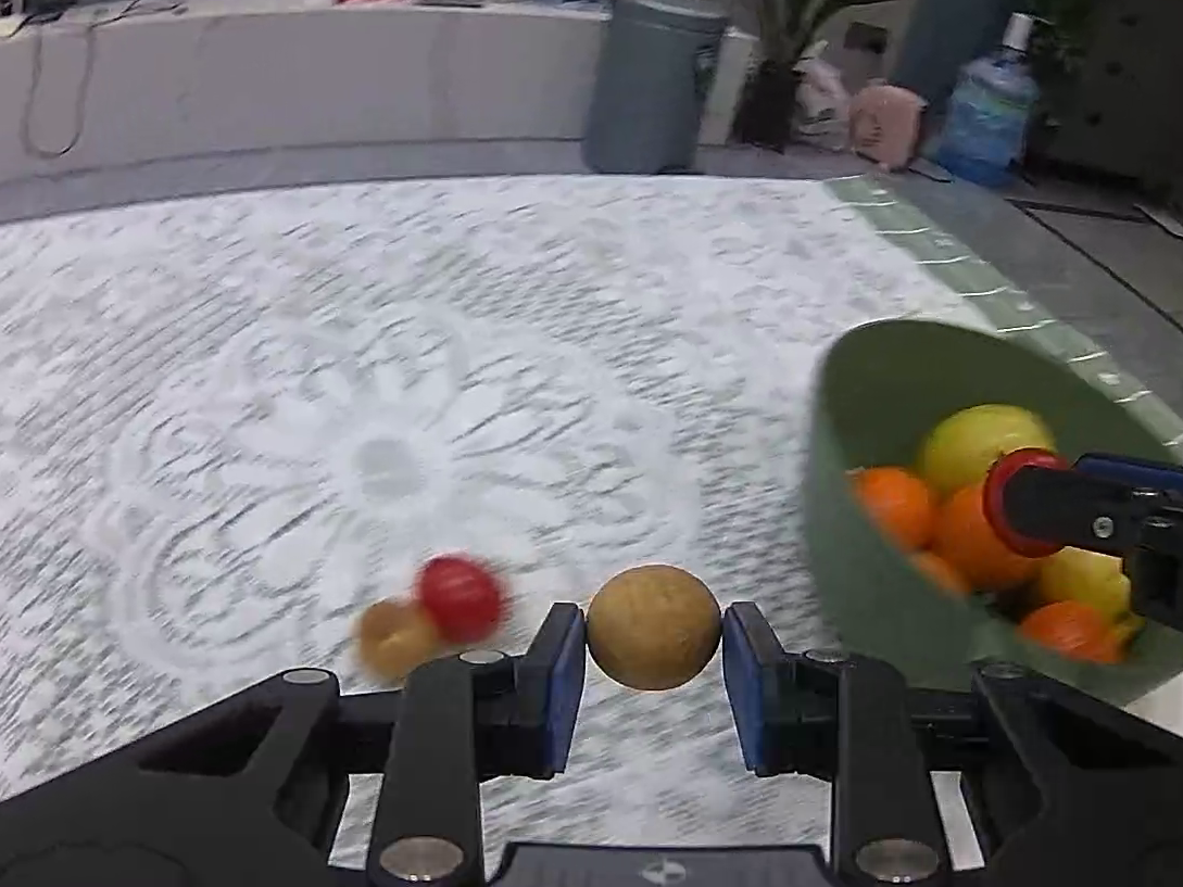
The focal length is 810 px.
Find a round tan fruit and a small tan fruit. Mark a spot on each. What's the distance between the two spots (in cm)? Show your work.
Round tan fruit: pixel (654, 626), depth ≈ 14.7 cm
Small tan fruit: pixel (393, 635), depth ≈ 24.2 cm
Offset across the image ≈ 8.8 cm
Depth offset = 24.2 − 14.7 = 9.5 cm
Total distance = √(offset across the image² + depth offset²) = √(8.8² + 9.5²) = 12.9 cm
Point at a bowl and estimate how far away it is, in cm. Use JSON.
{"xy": [860, 402], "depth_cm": 34.2}
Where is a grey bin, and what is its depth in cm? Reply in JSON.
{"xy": [654, 76], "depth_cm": 157.1}
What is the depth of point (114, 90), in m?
1.224
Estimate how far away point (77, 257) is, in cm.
39.2
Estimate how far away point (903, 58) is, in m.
2.376
